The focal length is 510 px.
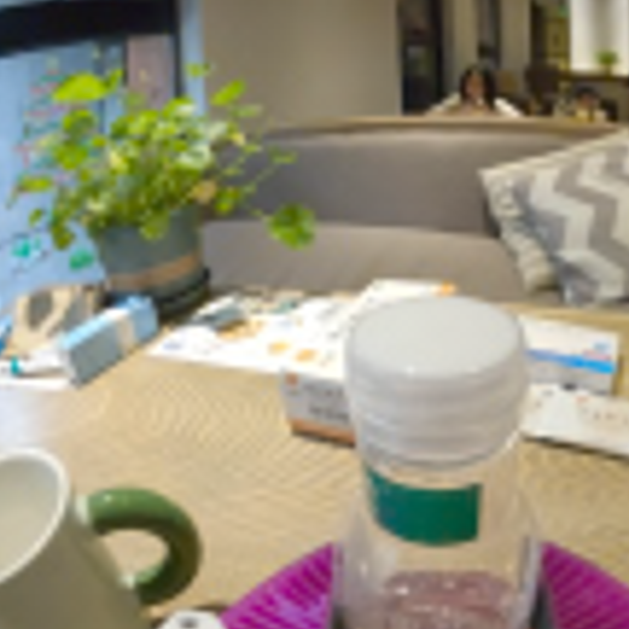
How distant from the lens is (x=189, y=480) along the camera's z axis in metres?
0.32

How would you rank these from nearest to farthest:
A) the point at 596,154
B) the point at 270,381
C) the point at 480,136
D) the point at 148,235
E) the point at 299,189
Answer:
the point at 270,381 < the point at 148,235 < the point at 596,154 < the point at 480,136 < the point at 299,189

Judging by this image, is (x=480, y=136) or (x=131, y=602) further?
(x=480, y=136)

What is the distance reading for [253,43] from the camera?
2009mm

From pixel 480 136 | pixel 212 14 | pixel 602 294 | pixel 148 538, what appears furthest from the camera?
pixel 212 14

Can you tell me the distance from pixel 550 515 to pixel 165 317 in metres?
0.45

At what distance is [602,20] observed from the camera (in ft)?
12.21

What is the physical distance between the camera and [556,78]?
3.76 metres

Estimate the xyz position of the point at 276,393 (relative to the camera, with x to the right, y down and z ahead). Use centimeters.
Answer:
(-3.2, 6.2, 40.6)

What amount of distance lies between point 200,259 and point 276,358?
0.22 meters

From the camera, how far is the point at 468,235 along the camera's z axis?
135.0 centimetres

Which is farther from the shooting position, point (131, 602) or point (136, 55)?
point (136, 55)

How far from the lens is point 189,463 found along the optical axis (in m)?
0.34

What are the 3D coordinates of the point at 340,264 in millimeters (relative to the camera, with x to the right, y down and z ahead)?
(62, -122, 1257)

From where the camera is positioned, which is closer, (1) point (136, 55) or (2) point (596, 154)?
(2) point (596, 154)

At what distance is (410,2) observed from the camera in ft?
11.73

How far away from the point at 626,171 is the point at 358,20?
7.681 feet

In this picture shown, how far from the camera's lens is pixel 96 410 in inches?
16.56

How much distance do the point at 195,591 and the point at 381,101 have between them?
10.845ft

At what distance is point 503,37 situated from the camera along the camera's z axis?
5118 millimetres

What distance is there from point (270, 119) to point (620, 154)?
1598 mm

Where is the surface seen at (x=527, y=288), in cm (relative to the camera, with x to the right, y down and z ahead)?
(45.0, -6.1, 102.3)

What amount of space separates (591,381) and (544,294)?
73.9cm
